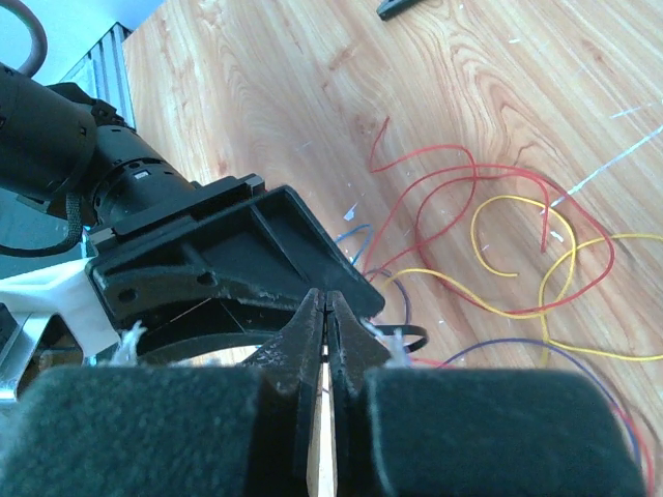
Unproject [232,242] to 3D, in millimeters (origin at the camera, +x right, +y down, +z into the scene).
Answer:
(-45, -1, 190)

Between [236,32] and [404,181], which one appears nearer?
[404,181]

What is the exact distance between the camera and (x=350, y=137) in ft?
1.223

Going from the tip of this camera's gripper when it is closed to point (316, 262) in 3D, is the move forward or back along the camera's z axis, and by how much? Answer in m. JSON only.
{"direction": "forward", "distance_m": 0.044}

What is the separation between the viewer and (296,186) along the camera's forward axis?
1.275 feet

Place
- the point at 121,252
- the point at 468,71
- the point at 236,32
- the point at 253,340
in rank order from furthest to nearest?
the point at 236,32, the point at 468,71, the point at 253,340, the point at 121,252

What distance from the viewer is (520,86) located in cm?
30.9

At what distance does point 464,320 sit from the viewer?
28.6 centimetres

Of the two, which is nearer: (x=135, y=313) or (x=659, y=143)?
(x=135, y=313)

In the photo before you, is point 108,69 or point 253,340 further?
point 108,69

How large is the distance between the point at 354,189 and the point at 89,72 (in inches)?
22.47

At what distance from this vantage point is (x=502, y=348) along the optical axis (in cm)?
27.0

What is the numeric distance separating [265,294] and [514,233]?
7.65 inches

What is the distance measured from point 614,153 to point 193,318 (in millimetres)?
285

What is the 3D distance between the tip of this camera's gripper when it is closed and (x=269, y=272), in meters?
0.040

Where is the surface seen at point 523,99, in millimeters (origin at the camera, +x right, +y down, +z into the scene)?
(149, -111, 305)

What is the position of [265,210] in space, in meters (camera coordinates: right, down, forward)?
(-0.031, -0.017, 0.200)

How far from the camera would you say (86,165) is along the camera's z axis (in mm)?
211

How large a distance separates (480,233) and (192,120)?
0.371 meters

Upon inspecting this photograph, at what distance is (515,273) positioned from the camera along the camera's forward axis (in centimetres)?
27.7

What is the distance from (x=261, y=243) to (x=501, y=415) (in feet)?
0.551

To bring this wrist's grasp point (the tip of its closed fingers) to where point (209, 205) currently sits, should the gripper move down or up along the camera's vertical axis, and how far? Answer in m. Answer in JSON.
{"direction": "up", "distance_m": 0.039}

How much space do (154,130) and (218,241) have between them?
0.409 metres

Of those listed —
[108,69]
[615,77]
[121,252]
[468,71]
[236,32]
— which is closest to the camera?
[121,252]

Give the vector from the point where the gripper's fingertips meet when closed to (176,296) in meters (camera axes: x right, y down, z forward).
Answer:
(-0.059, 0.002, 0.024)

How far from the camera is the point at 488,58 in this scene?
327 millimetres

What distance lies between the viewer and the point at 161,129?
20.44 inches
